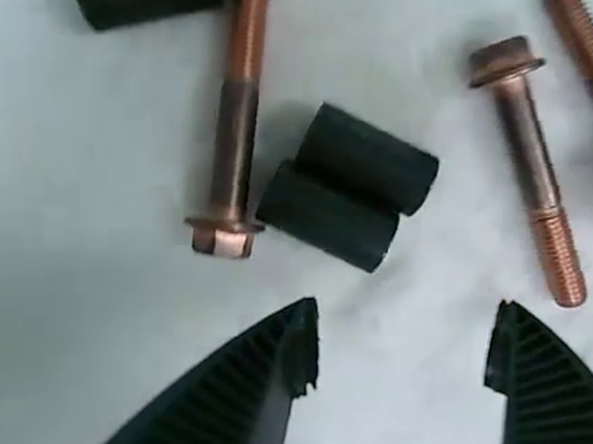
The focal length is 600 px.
> What distance is the point at (366, 14) from the camera at? In cm, please. Just the number.
17.1
> How far does the point at (138, 326) lie from the point of view of this shot? In cm, please. Just the number.
17.2
> What is the distance between the camera and the point at (106, 256)? In cm, please. Just the number.
17.2
> Depth of the point at (440, 365) from the viewer? In cm, please. Just the number.
17.3
